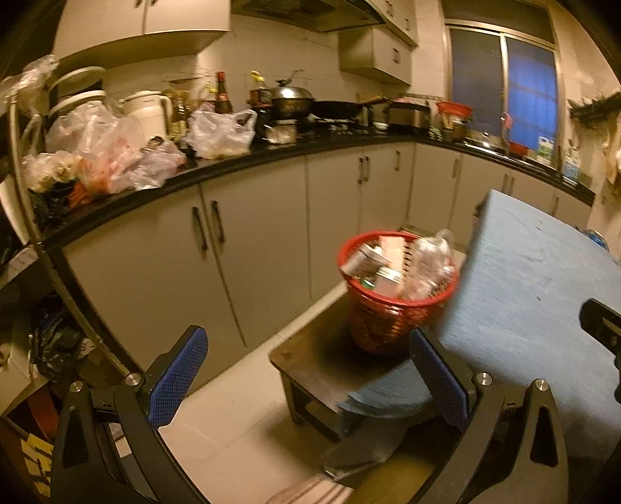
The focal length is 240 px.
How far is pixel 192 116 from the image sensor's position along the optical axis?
1.831ft

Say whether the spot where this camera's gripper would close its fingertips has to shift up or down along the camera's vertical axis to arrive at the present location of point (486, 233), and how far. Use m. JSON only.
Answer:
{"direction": "up", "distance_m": 0.077}

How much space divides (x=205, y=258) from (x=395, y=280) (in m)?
0.52

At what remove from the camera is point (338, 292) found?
1.26m

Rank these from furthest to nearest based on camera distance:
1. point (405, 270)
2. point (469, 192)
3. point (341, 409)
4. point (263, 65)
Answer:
1. point (469, 192)
2. point (263, 65)
3. point (405, 270)
4. point (341, 409)

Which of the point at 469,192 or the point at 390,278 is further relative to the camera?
the point at 469,192

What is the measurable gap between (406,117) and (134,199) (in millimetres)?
1664

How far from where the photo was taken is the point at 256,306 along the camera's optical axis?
86.8cm

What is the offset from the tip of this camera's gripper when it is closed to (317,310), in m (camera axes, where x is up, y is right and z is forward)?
(-0.223, 0.040, 1.026)

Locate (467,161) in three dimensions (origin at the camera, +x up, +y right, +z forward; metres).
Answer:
(0.638, 1.044, 1.228)

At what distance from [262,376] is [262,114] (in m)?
0.99

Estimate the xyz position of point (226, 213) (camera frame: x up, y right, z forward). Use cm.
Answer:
(12.5, -22.8, 62.5)

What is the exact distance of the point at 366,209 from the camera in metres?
1.22

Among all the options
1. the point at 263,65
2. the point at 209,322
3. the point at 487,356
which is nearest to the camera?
the point at 487,356

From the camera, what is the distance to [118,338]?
472 mm

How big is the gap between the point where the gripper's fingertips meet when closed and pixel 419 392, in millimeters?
138

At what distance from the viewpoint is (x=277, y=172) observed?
697 millimetres

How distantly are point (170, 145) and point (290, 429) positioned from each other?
928mm

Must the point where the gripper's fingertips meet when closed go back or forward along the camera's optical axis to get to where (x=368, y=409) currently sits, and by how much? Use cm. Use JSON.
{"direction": "forward", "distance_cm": 6.4}

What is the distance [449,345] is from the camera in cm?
16.6

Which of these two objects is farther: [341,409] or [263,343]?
[263,343]

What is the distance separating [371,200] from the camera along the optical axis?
1.22 meters

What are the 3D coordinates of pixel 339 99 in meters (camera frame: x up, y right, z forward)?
(1.163, 0.221, 1.454)

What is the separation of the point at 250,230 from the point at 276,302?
36.1 centimetres

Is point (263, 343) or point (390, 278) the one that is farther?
point (263, 343)

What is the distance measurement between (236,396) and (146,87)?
1293 millimetres

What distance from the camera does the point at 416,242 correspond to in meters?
0.37
